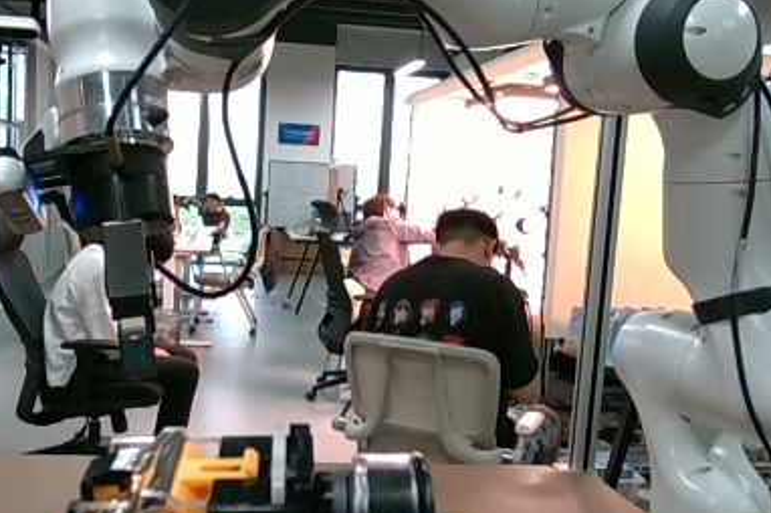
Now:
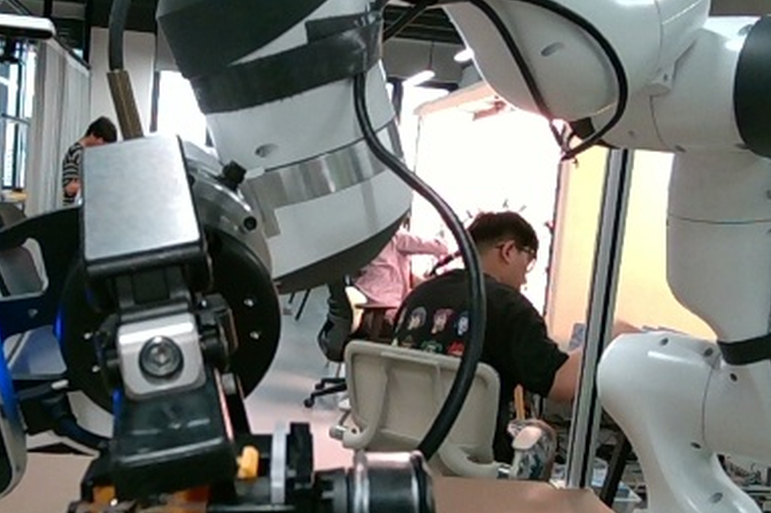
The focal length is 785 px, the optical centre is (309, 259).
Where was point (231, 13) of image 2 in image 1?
moved
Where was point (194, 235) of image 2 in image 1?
moved
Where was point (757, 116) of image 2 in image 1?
moved
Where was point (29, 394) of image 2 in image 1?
moved
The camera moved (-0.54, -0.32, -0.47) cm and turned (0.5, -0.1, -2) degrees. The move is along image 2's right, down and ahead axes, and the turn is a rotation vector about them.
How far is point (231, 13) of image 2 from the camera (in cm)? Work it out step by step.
In image 1: it moved, so can't triangulate
Depth by eye ≈ 36.9 cm
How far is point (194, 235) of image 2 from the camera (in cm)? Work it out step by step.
In image 1: it moved, so can't triangulate
Depth by eye ≈ 16.2 cm
